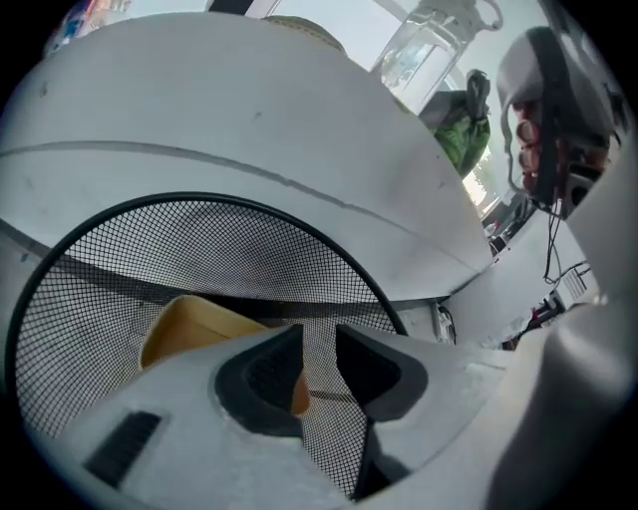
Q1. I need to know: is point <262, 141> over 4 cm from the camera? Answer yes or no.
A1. yes

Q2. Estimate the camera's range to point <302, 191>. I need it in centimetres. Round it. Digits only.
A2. 12

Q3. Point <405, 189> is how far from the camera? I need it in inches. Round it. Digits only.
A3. 5

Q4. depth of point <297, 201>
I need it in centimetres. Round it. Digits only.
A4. 13

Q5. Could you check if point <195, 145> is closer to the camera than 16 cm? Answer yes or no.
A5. yes

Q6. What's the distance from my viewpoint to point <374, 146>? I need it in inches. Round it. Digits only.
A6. 4

